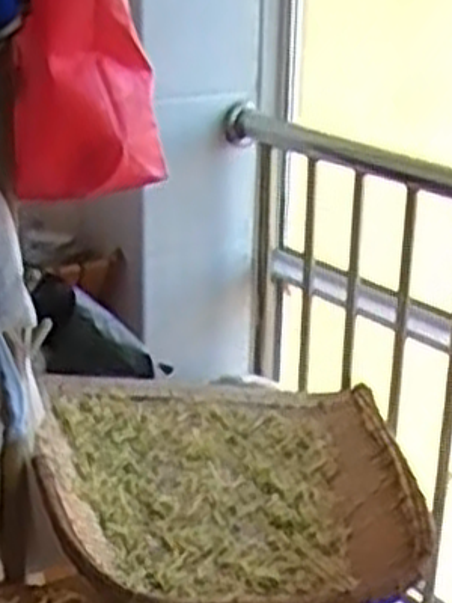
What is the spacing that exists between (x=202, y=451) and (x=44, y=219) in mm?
613

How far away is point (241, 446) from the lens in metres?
1.802

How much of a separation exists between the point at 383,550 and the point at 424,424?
1.038ft

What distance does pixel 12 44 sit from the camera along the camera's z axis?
55.58 inches

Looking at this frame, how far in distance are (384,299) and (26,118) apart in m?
0.749

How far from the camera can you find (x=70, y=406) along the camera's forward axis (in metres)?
1.750

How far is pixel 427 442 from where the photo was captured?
1867 millimetres

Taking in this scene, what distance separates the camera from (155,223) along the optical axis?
2.117m

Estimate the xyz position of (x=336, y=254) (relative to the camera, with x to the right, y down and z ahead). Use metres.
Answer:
(0.200, -0.083, 2.014)

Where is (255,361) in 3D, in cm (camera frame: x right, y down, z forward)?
(6.0, 12.3, 222.7)

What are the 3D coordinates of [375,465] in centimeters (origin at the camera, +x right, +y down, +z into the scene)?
(24.1, 26.3, 174.2)

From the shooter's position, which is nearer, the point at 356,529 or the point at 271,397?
the point at 356,529

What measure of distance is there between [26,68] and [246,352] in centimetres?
98.3

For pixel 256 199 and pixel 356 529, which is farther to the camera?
pixel 256 199

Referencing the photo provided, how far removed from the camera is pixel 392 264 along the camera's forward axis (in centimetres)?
187.2

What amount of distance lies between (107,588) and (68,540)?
93mm

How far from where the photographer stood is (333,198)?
1948 mm

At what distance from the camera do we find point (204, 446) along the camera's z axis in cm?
178.6

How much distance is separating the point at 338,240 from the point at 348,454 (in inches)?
16.25

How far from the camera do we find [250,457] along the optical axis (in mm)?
1789
